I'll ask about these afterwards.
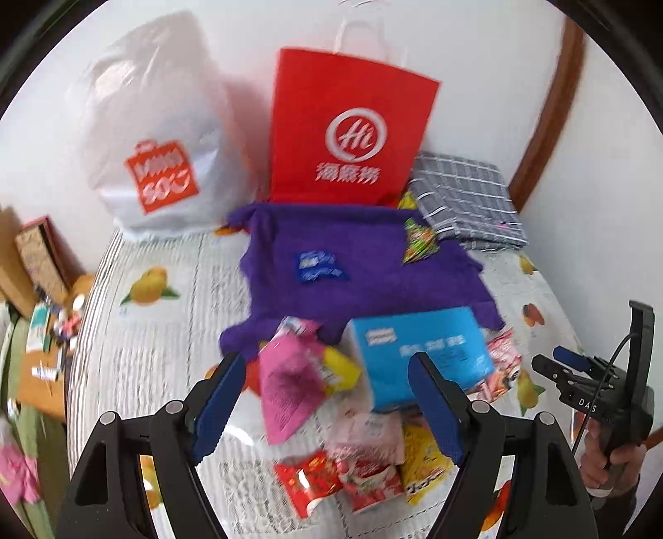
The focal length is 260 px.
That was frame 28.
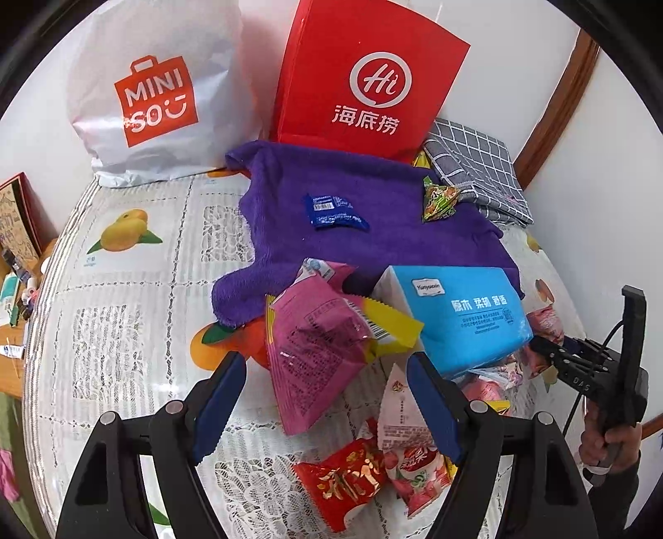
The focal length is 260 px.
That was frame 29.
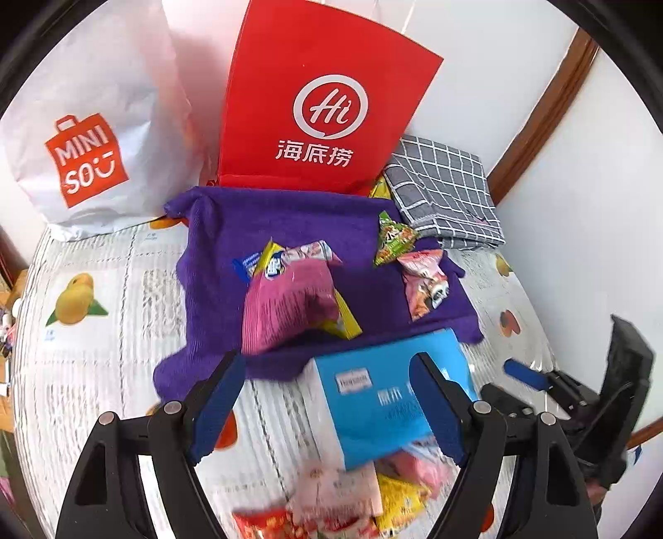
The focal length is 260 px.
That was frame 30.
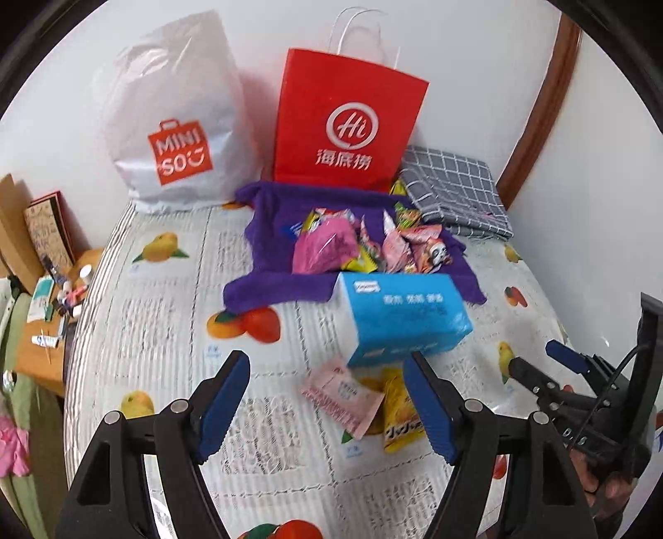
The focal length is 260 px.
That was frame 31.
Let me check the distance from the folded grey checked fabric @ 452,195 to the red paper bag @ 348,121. About 28.8 cm
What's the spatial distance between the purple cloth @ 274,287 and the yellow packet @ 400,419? About 19.4 cm
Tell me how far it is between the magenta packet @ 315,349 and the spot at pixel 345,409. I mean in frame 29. About 6.2 cm
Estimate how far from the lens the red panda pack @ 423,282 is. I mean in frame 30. About 29.2 cm
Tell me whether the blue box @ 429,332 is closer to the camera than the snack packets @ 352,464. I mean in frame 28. No
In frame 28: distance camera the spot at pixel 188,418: About 6.5 cm
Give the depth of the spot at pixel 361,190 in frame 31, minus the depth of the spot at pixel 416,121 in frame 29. 14.4 cm
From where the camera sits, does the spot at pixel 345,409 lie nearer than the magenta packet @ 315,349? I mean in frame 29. No
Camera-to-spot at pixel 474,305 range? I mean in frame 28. About 30.9 cm
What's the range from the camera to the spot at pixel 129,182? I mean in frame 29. About 23.3 cm
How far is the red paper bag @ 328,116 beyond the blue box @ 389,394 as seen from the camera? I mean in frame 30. About 6.1 cm
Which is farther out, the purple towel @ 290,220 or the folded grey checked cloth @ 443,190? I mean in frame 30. The folded grey checked cloth
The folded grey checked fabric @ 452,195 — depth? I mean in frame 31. About 48.5 cm
